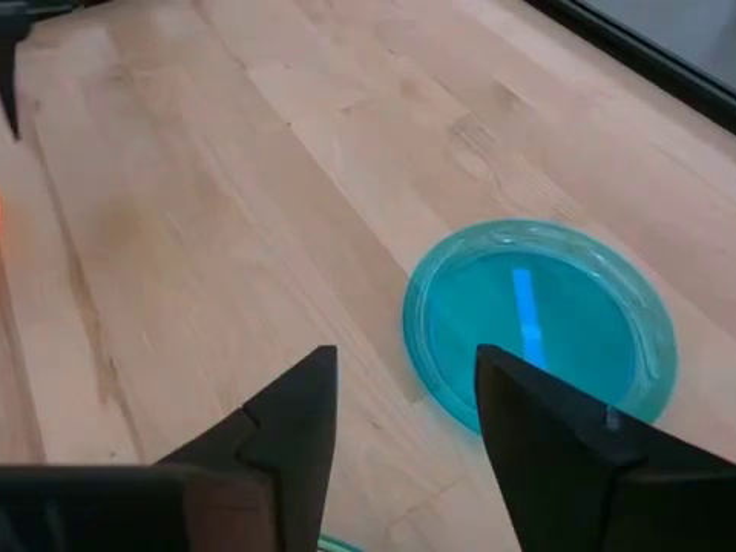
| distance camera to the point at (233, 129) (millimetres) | 410 |
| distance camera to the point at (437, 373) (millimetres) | 289 |
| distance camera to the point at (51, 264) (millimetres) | 335 |
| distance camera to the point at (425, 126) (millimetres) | 412 |
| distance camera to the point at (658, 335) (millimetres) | 296 |
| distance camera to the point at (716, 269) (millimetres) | 329 |
